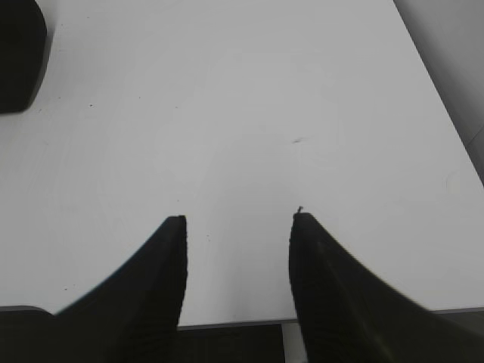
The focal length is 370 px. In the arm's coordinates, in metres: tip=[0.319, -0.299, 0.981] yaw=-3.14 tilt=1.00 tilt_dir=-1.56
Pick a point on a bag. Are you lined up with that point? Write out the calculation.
Bag: pixel (19, 54)
Going straight down, the gripper lands at: (240, 338)
Error right in the picture: about -0.226 m
Error up in the picture: about 0.267 m
Picture right, in the arm's axes = (cos(yaw), sin(yaw)) = (cos(-3.14), sin(-3.14)) = (-1.000, -0.002)
Picture up, in the arm's axes = (-sin(yaw), cos(yaw)) = (0.002, -1.000)
Move = error right * picture right + error up * picture up = -0.226 * (-1.000, -0.002) + 0.267 * (0.002, -1.000) = (0.227, -0.267) m
Target = tip + move = (0.319, -0.299) + (0.227, -0.267) = (0.546, -0.566) m
Distance to move = sqrt(0.227^2 + (-0.267)^2) = 0.350 m
Lined up (within 0.02 m)? 0.350 >= 0.02, so no
